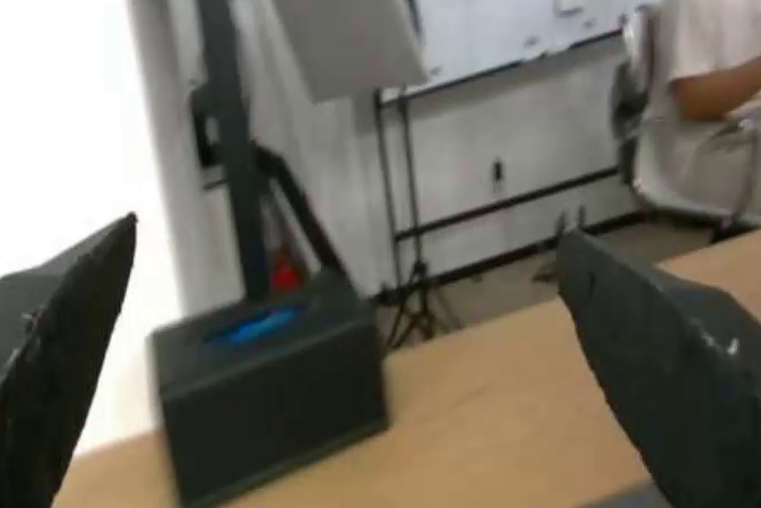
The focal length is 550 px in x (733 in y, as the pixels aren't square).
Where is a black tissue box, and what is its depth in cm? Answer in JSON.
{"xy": [270, 384], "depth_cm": 45.9}
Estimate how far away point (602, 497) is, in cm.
38.5
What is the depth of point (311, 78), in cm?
188.1
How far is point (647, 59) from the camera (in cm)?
190.7
